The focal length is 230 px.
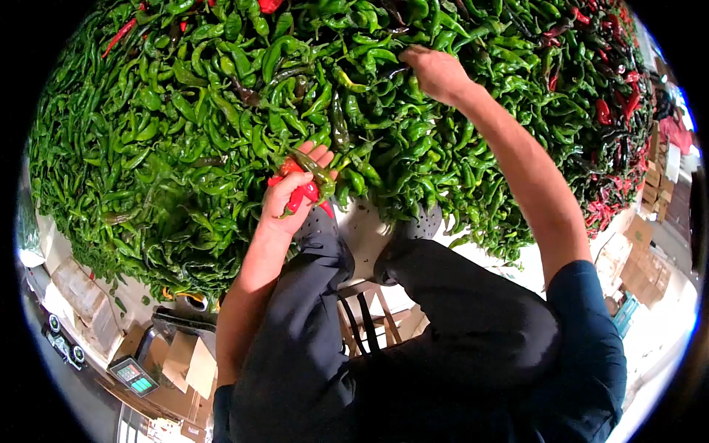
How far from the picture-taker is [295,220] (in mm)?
364

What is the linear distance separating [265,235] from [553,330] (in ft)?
1.308

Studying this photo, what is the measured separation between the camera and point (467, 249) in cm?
65.4

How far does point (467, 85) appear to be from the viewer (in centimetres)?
25.0

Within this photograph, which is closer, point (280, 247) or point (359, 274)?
point (280, 247)

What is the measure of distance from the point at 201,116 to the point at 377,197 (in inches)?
16.15

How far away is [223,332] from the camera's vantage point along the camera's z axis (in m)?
0.254

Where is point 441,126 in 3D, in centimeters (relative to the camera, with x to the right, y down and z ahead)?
(18.3, -22.1, 46.1)

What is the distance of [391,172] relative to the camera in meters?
0.453

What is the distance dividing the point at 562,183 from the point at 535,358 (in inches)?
8.45

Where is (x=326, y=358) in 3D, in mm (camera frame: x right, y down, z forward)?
(-38, 148, 214)

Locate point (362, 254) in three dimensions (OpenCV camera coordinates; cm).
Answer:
(0.5, 8.4, 61.1)

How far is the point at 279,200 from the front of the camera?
1.056ft

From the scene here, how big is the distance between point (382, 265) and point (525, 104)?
53.7cm

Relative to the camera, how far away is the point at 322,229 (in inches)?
19.20

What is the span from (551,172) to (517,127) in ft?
0.248

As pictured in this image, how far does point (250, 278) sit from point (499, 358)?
0.348 meters

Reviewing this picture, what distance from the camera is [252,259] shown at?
319 millimetres

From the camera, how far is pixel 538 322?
0.157 meters
